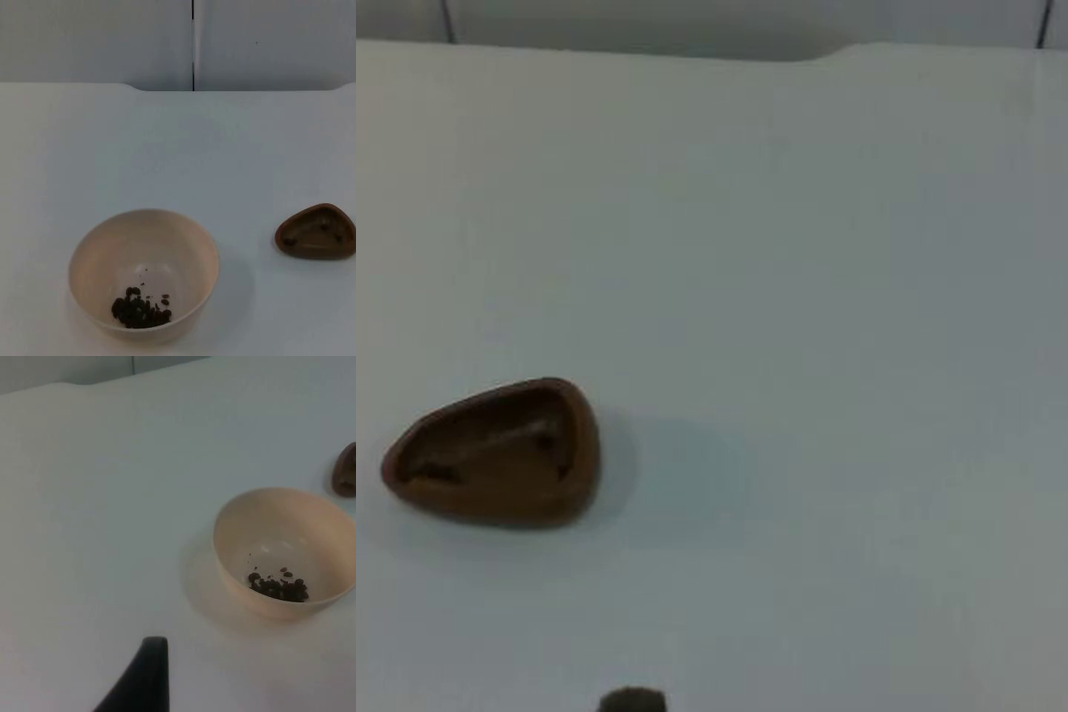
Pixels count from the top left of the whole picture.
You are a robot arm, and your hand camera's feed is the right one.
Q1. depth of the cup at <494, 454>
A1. 50.5 centimeters

